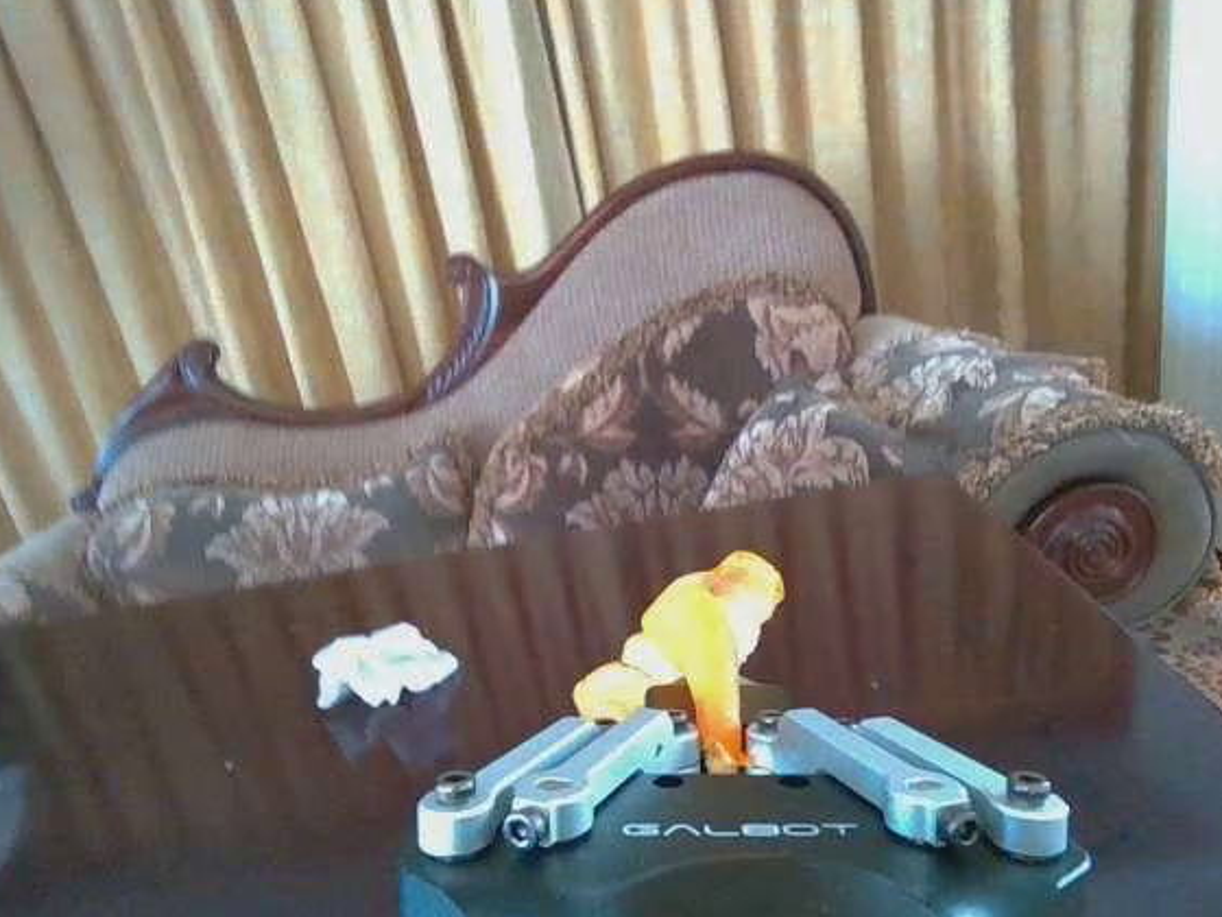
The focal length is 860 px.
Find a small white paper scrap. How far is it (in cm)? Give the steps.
Position in the image: (385, 662)
Edge pixels: (316, 684), (447, 651)
Span in the image = √((447 − 316)² + (684 − 651)²) = 135 px
Physical span ≈ 6.8 cm
Depth = focal length × physical span ÷ span in the image = 860 × 6.8 ÷ 135 = 43.3 cm
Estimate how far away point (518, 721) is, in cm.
41.0
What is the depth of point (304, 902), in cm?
32.3
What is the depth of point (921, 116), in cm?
216.6
